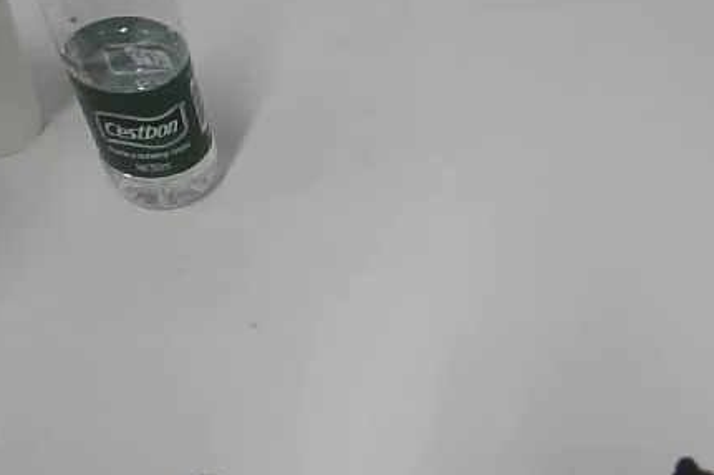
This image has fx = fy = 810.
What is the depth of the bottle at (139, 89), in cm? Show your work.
Physical size ≈ 5.5 cm
Opposite edges: (81, 107), (194, 74)
Apparent size = √((194 - 81)² + (107 - 74)²) = 118 px
Distance from the camera = focal length × physical size / apparent size = 810 × 5.5 / 118 = 37.8 cm
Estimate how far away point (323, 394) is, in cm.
38.9
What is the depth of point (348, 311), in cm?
41.9
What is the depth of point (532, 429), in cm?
38.7
